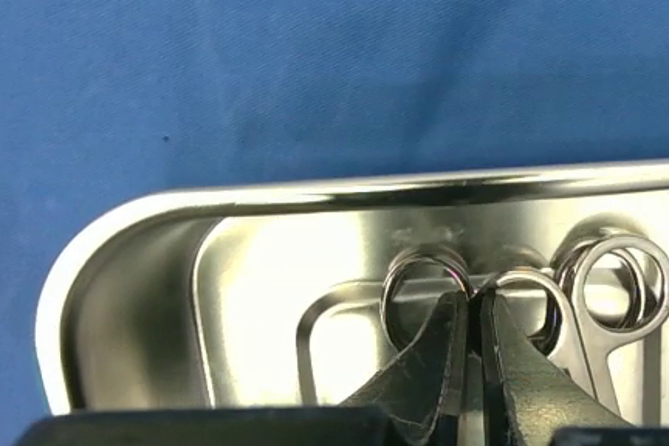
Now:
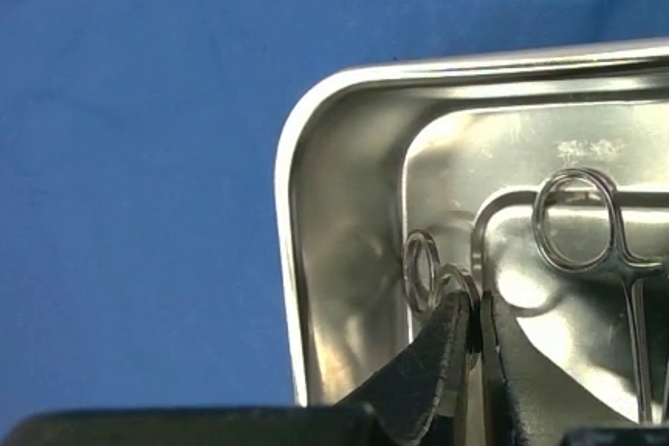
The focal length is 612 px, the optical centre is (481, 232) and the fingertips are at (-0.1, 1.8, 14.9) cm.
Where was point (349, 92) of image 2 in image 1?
[154, 218]
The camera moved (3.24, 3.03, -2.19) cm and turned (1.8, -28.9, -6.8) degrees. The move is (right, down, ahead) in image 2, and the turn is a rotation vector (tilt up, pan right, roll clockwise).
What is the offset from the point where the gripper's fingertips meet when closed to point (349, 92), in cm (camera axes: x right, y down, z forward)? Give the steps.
In image 1: (154, 218)
Lens distortion: small
Without the rotation = (154, 218) rotated by (-1.8, 28.9, 6.8) degrees = (491, 221)
Disparity in x = 491 - 349 = 142 px
Pixels from centre = 491 - 481 = 10 px
Depth = (focal length * move right - pixels from centre * move ahead) / disparity = (612 * 3.24 - 10 * (-2.19)) / 142 = (1982.88 - (-21.9)) / 142 = 2004.78 / 142 = 14.1 cm
Right of the camera = (x - centre x) * depth / focal length = (349 - 481) * 14.1 / 612 = -3.0 cm
Down from the camera = (y - centre y) * depth / focal length = (92 - 232) * 14.1 / 612 = -3.2 cm
Offset = (right, down, depth) - fingertips = (-3.0, -3.2, 14.1) - (-0.1, 1.8, 14.9) = (-2.9, -5.0, -0.8) cm
If I closed now, would that point be between the fingertips? no
